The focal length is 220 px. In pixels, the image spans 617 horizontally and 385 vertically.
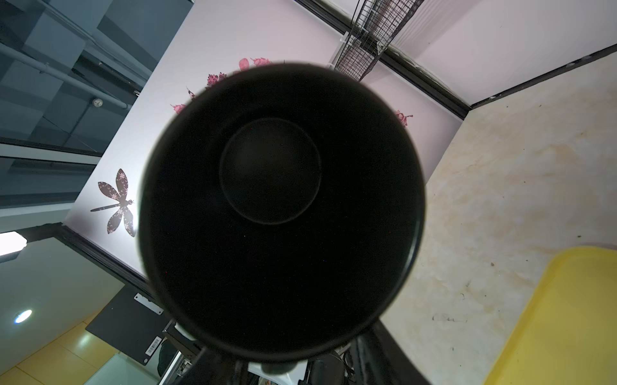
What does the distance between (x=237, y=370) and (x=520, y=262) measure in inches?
17.39

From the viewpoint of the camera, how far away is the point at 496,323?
0.313 meters

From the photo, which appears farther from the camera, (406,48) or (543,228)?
(406,48)

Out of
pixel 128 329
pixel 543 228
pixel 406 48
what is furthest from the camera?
pixel 128 329

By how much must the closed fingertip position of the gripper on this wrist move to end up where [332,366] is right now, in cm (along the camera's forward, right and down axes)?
(29.5, 6.0, 26.2)

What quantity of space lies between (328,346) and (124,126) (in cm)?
89.9

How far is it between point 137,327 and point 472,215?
105.2 cm

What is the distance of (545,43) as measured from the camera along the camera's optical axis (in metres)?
0.457

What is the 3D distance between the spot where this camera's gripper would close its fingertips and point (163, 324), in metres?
0.943

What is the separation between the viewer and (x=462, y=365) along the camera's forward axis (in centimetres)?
32.4

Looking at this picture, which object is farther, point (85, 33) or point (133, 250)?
point (85, 33)

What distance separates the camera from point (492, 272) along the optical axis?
1.169ft

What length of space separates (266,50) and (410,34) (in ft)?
1.473

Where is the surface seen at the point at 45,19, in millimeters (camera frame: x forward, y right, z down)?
(1478, -1748, -1056)

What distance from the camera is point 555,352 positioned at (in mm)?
247

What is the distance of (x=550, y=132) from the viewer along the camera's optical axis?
0.396m

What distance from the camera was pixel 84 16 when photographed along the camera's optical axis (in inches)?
64.84

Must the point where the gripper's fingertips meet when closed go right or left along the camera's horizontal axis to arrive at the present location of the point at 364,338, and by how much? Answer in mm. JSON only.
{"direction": "right", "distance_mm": 23}

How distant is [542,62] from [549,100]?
0.121 meters

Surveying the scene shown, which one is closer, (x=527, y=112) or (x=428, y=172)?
(x=527, y=112)

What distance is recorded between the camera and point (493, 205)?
0.421m

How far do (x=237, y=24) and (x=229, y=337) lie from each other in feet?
2.846

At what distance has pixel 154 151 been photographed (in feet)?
0.171

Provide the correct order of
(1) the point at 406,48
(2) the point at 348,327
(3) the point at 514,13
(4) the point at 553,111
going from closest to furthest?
(2) the point at 348,327 < (4) the point at 553,111 < (3) the point at 514,13 < (1) the point at 406,48

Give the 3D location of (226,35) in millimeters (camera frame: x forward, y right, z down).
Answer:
(718, -241, -458)

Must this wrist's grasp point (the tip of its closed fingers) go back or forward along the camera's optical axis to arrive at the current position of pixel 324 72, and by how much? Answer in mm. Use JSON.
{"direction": "back", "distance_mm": 40}

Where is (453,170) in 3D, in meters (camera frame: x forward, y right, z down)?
(0.586, 0.419, -0.031)
